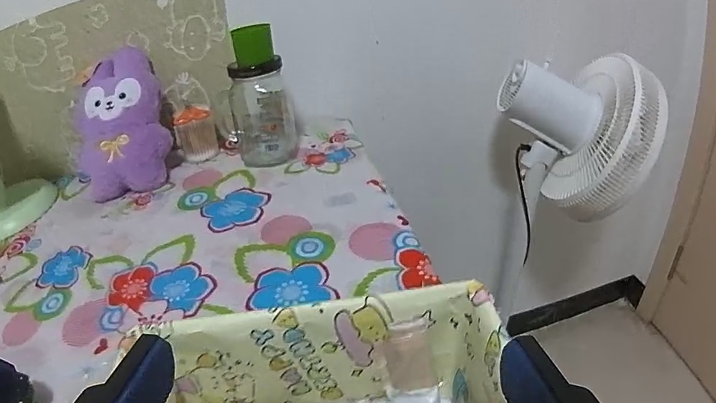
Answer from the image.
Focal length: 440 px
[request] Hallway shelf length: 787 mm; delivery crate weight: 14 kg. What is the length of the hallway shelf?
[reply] 787 mm
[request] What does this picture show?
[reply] A table with a flowered cover holds a purple stuffed toy and glass containers, with a yellow patterned box or bin in front and a white fan standing by the wall.
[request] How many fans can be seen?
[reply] One
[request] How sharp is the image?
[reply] Slightly soft and grainy
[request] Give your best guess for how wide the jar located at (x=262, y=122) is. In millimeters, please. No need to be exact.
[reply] 76 mm
